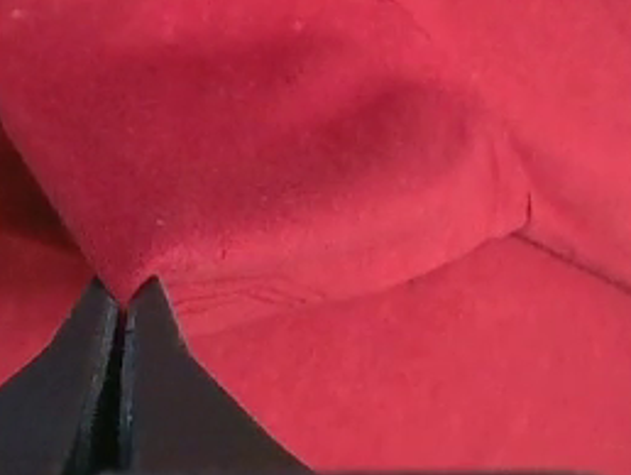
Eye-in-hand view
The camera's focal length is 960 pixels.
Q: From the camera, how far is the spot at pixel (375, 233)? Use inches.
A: 11 in
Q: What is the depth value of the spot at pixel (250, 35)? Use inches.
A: 10 in
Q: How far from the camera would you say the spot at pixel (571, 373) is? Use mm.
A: 394 mm
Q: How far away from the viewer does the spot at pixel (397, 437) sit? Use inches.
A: 13 in
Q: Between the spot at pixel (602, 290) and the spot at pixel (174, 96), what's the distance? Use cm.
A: 23 cm
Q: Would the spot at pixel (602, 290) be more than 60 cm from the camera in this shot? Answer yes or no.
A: No
